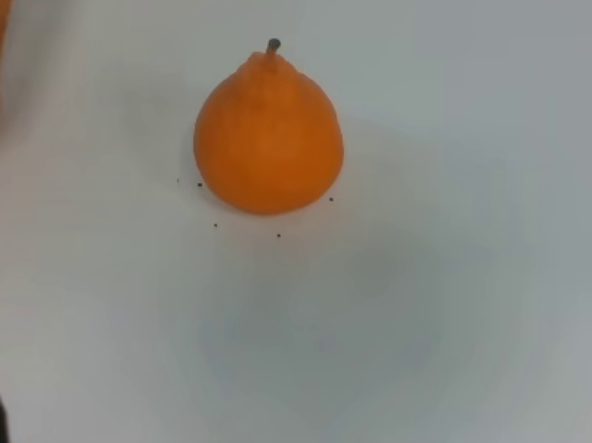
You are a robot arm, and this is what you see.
<question>Guess how far the orange is from the lens.
a) 0.694 metres b) 0.461 metres</question>
<answer>b) 0.461 metres</answer>
<question>How wide is the orange from the gripper's point of view?
a) 0.038 metres b) 0.082 metres</question>
<answer>b) 0.082 metres</answer>
